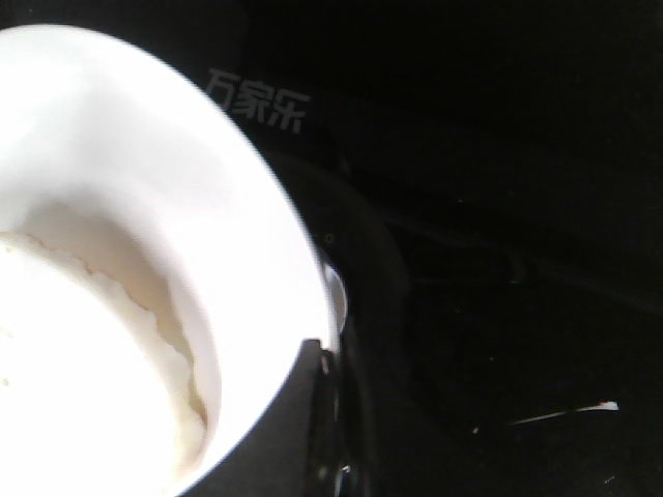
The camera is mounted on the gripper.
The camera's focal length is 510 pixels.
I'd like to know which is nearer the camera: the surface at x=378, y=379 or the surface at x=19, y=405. the surface at x=378, y=379
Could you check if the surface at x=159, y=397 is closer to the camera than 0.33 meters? yes
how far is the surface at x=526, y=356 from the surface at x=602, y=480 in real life 0.044 meters
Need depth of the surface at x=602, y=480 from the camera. 0.163 meters
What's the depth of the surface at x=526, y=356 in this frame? 0.172 meters
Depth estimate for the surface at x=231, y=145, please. 0.153 meters
